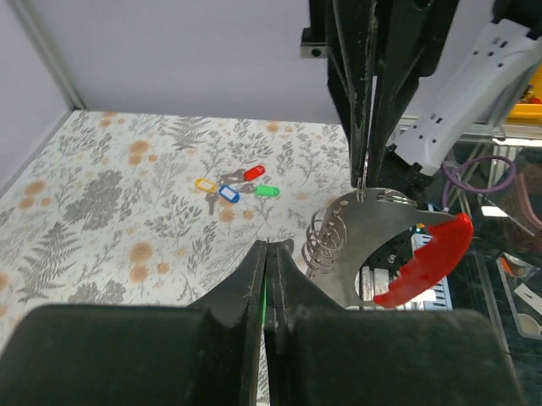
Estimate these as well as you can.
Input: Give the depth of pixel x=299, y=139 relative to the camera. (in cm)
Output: 73.1cm, roughly.
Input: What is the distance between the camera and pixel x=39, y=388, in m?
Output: Approximately 0.029m.
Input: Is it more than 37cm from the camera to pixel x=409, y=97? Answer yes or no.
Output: No
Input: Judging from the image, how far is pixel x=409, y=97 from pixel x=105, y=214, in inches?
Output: Estimated: 23.4in.
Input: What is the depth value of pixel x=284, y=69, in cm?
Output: The camera is 73.6cm from pixel x=284, y=69.
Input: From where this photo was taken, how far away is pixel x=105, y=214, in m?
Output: 0.619m from the camera.
